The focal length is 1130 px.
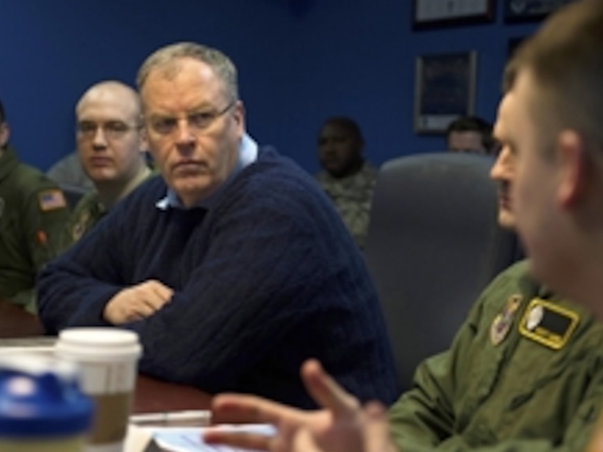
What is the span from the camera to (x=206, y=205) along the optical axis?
2311 millimetres

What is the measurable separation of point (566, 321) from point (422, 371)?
299 mm

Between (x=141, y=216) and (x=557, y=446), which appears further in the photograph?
(x=141, y=216)

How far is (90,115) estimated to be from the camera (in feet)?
12.1

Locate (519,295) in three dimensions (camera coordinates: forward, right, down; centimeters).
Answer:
(156, 30, 10)

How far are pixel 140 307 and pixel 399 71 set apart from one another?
4.21 metres

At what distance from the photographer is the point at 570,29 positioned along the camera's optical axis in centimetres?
93

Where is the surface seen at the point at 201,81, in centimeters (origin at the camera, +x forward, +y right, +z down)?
(233, -20, -30)

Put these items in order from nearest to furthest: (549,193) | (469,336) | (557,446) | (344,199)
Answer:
(549,193)
(557,446)
(469,336)
(344,199)

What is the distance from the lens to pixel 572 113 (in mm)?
915

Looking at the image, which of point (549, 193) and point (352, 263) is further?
point (352, 263)

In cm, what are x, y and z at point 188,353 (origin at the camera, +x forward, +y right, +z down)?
(194, -19, 22)

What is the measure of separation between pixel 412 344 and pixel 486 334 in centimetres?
98

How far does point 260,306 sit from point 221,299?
0.07 metres

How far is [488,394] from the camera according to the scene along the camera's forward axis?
150 cm

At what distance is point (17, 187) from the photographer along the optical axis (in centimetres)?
416

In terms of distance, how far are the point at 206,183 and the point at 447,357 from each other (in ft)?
2.70

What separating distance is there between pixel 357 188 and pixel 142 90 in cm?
362

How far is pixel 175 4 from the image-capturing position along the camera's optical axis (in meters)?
6.61

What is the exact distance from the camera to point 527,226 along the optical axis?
38.6 inches

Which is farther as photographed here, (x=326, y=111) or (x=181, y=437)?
(x=326, y=111)

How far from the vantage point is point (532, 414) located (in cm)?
140

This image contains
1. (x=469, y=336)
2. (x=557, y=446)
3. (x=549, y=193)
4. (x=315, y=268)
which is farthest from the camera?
(x=315, y=268)
